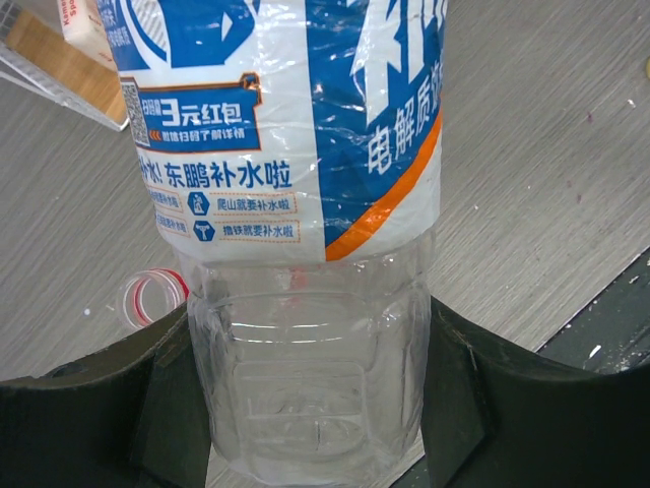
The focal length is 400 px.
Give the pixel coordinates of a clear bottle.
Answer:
[296,153]

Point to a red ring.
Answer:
[152, 295]

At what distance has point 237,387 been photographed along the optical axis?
9.5 centimetres

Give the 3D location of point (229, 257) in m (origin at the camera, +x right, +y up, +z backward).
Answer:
(-0.019, -0.002, -0.078)

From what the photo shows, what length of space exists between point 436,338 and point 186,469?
7.1 cm

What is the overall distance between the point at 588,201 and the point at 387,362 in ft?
1.12

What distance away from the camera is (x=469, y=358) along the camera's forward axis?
0.273ft

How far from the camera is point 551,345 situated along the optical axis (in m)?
0.35

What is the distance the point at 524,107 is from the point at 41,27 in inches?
20.99

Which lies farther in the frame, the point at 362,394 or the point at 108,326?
the point at 108,326

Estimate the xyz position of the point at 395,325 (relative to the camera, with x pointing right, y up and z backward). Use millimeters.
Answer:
(16, -18, -93)

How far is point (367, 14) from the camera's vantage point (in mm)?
62

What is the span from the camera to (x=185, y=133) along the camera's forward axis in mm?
68

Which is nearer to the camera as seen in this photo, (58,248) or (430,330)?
(430,330)

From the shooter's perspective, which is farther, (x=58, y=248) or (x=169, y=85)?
(x=58, y=248)

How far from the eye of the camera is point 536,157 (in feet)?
1.18

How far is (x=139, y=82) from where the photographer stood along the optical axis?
0.219 ft

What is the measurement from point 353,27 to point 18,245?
547mm

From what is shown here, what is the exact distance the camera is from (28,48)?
459mm
